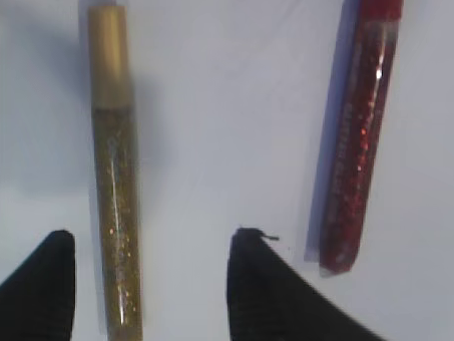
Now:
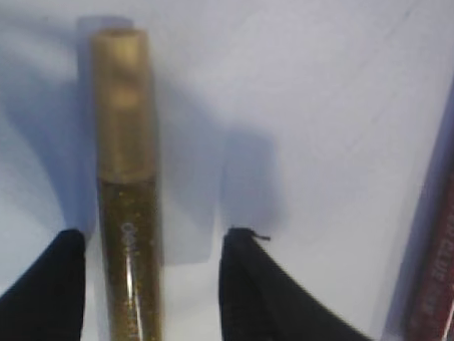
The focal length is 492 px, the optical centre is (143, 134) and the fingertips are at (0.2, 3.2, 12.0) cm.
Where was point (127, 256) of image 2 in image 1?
[112, 163]
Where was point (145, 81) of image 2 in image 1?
[123, 42]
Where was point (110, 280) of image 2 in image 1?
[99, 183]
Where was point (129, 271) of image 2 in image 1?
[113, 176]
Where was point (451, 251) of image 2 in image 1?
[342, 170]
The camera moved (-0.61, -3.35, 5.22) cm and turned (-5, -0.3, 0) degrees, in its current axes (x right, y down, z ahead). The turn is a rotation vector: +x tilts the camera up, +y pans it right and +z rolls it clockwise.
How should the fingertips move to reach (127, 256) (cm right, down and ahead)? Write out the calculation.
In image 1: (112, 163)
Lens distortion: small
Without the rotation = (112, 163) rotated by (5, 0.3, 0) degrees = (115, 120)
Parallax in y = 120 - 256 = -136 px
Pixels from centre = 120 - 134 = -14 px
Depth = (focal length · move down - pixels from centre · move ahead) / parallax = (492 · (-3.35) - (-14) · 5.22) / (-136) = (-1648.2 - (-73.08)) / (-136) = -1575.12 / (-136) = 11.6 cm
Right of the camera = (x - centre x) · depth / focal length = (127 - 143) · 11.6 / 492 = -0.4 cm
Down from the camera = (y - centre y) · depth / focal length = (256 - 134) · 11.6 / 492 = 2.9 cm
From the fingertips = (right, down, depth) - fingertips = (-0.4, 2.9, 11.6) - (0.2, 3.2, 12.0) = (-0.6, -0.3, -0.4) cm
Between the fingers? yes
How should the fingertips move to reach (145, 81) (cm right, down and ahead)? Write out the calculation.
In image 1: (123, 42)
Lens distortion: small
Without the rotation = (123, 42) rotated by (5, 0.3, 0) degrees = (125, -3)
Parallax in y = -3 - 81 = -84 px
Pixels from centre = -3 - 134 = -137 px
Depth = (focal length · move down - pixels from centre · move ahead) / parallax = (492 · (-3.35) - (-137) · 5.22) / (-84) = (-1648.2 - (-715.14)) / (-84) = -933.06 / (-84) = 11.1 cm
Right of the camera = (x - centre x) · depth / focal length = (145 - 143) · 11.1 / 492 = 0.0 cm
Down from the camera = (y - centre y) · depth / focal length = (81 - 134) · 11.1 / 492 = -1.2 cm
From the fingertips = (right, down, depth) - fingertips = (0.0, -1.2, 11.1) - (0.2, 3.2, 12.0) = (-0.2, -4.4, -0.9) cm
Between the fingers? no
